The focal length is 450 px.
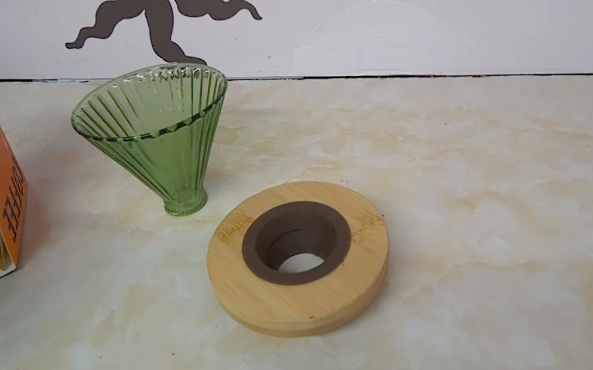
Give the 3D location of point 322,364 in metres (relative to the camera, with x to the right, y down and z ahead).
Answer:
(0.013, 0.083, 0.218)

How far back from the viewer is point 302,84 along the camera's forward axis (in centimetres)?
45.1

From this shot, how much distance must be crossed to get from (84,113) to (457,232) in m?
0.242

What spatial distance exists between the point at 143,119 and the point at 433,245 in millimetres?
205

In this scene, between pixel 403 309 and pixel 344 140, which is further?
pixel 344 140

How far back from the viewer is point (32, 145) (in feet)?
1.403

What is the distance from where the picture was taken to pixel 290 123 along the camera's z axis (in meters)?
0.397

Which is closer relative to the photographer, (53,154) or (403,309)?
(403,309)

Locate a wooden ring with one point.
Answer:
(300, 258)

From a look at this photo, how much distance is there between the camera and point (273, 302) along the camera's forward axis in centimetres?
21.6

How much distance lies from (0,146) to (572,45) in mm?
496

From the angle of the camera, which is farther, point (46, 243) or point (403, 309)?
point (46, 243)

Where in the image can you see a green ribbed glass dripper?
[157,136]

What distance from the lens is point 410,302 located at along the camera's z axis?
238 mm

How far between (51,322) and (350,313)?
0.175 metres

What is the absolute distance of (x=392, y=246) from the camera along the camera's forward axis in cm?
27.1

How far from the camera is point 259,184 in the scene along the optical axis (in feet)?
1.104

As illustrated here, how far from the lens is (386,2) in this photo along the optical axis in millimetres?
450

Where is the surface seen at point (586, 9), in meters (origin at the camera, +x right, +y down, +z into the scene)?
(0.269, -0.152, 0.408)
